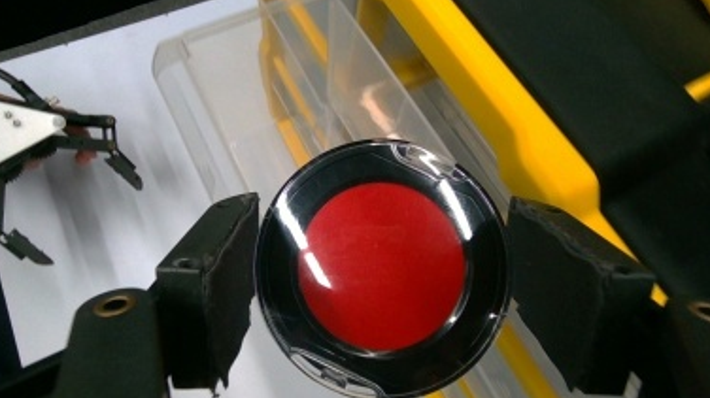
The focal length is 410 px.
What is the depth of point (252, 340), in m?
0.388
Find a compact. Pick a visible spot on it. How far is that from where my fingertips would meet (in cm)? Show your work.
Where the fingertips would meet: at (373, 214), depth ≈ 11.2 cm
Compact: at (384, 289), depth ≈ 8.2 cm
Ahead = object depth - fingertip depth = 8.2 - 11.2 = -3.0 cm
Right of the fingertips ≈ 0.0 cm
Down from the fingertips ≈ 1.3 cm
Total distance = √(ahead² + right² + down²) = √((-3.0)² + 0.0² + 1.3²) = 3.3 cm
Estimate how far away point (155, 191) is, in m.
0.442
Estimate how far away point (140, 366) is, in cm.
5.0
